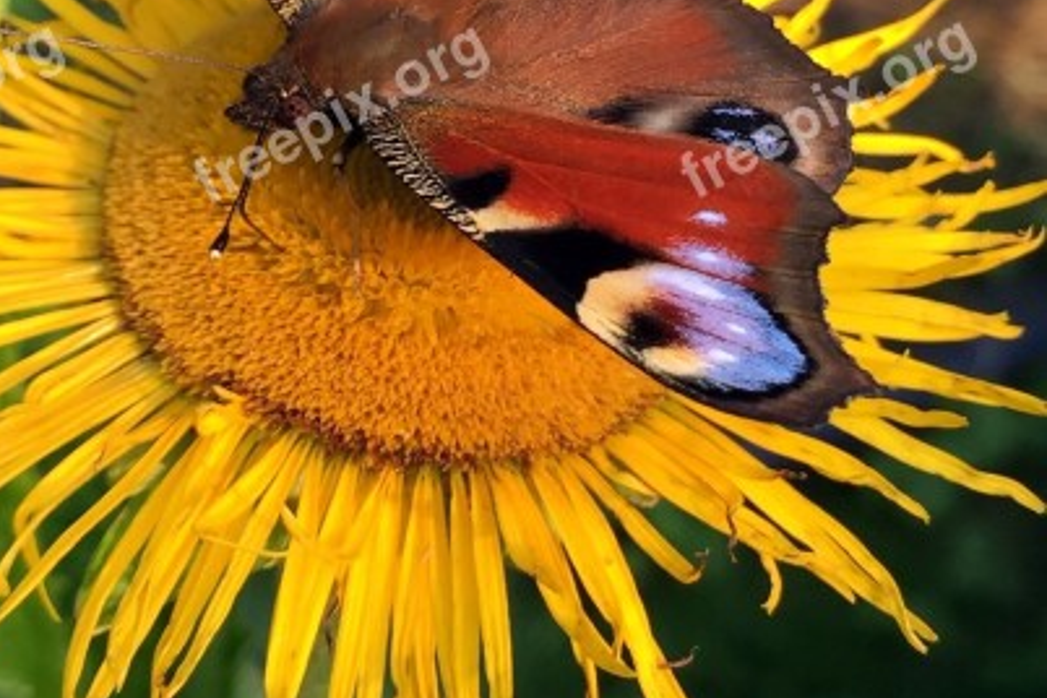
- What's the depth of the flower center disc in this frame?
- 0.174 meters
- Give me the range from the camera to the spot at pixel (279, 410).
- 0.172 meters
- What's the distance from my viewpoint to the spot at pixel (196, 311)?
- 0.177 meters
- Distance between the spot at pixel (279, 410) and the flower center disc at pixel (339, 293) please
- 0.008 meters
- please estimate depth for the spot at pixel (389, 548)
- 0.169 meters
- Please give distance of the spot at pixel (524, 506) from the spot at pixel (389, 548).
- 0.008 meters
